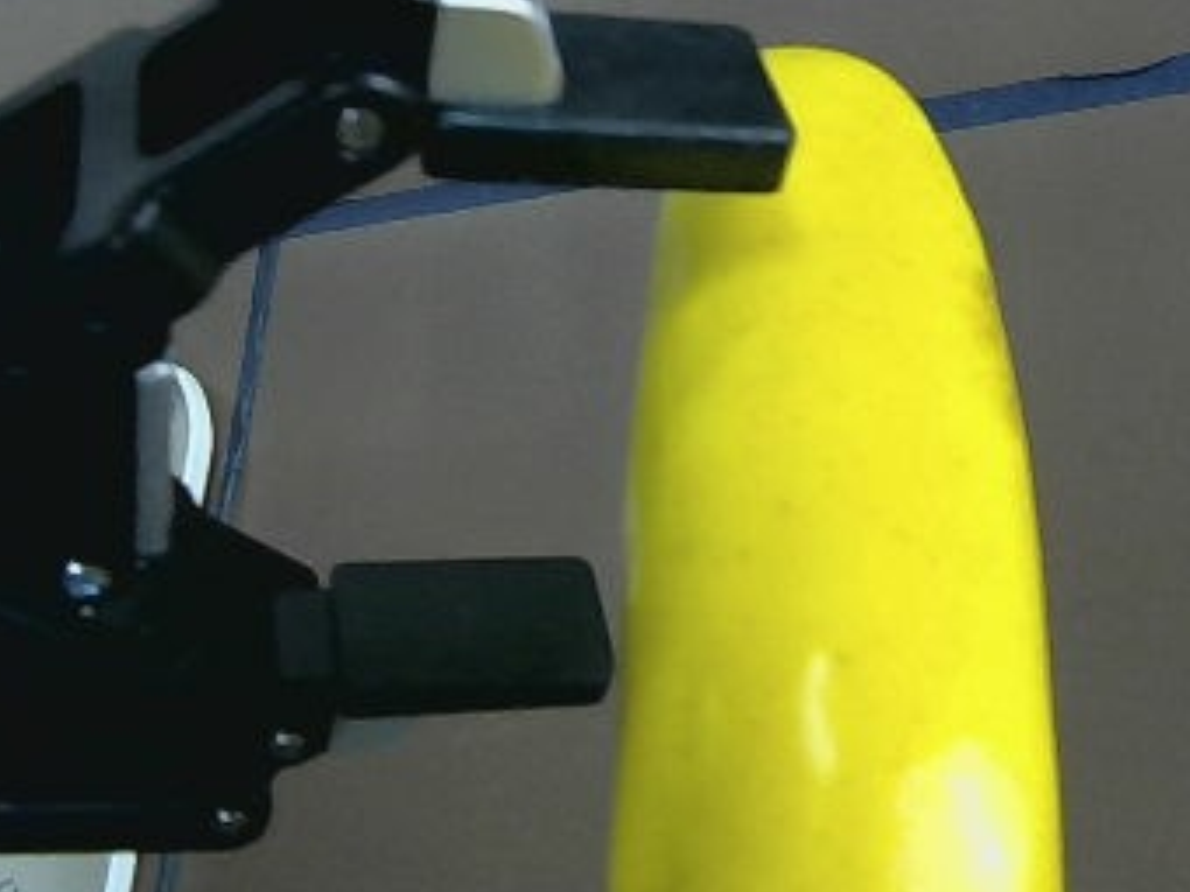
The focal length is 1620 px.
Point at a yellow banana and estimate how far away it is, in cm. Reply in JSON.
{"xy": [834, 837], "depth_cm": 12.4}
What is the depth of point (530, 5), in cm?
15.4
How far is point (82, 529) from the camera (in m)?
0.181
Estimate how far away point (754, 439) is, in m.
0.146
